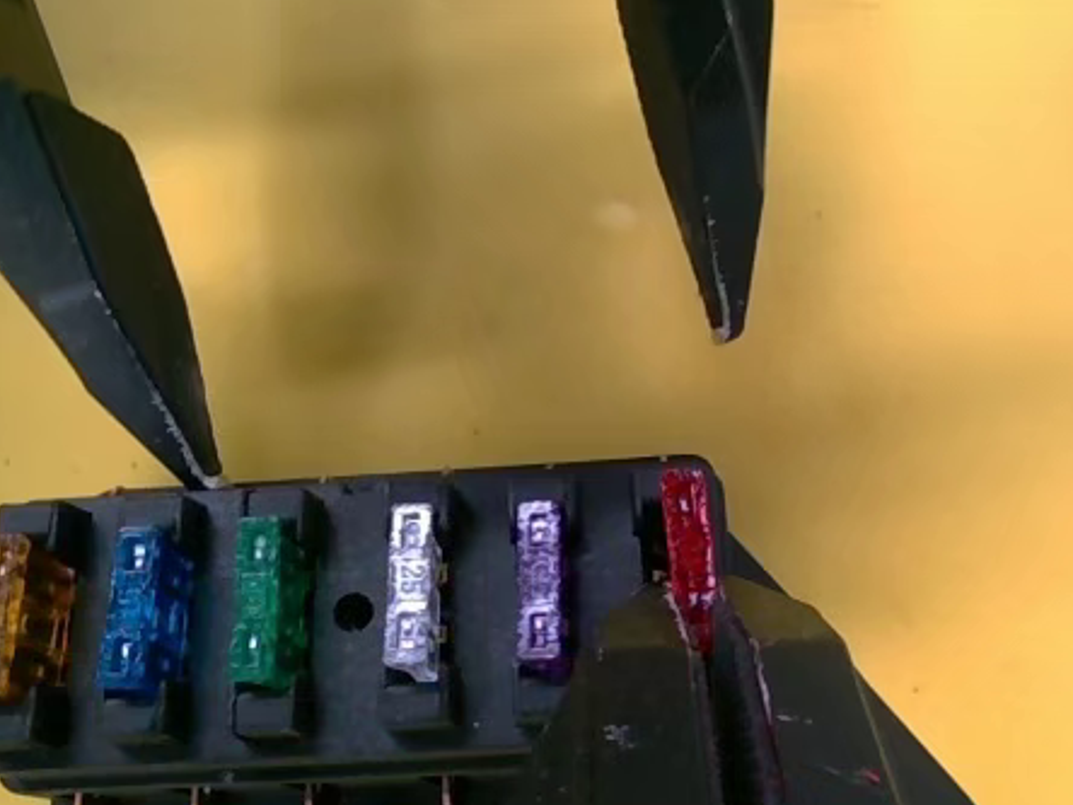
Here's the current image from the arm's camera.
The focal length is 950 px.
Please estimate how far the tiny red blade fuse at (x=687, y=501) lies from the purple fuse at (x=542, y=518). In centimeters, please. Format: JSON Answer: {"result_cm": 1.7}
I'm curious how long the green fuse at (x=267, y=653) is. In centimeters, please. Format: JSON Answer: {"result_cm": 1.9}
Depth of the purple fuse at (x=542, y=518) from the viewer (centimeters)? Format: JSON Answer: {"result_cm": 10.7}
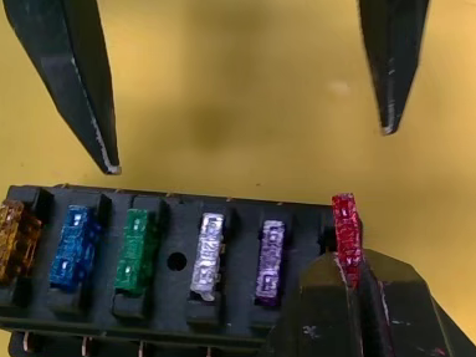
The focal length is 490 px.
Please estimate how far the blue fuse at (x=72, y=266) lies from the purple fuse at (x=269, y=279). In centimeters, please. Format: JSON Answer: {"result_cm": 4.5}
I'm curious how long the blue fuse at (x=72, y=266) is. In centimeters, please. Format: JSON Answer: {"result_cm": 2.0}
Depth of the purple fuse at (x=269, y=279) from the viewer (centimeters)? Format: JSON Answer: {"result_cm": 11.0}
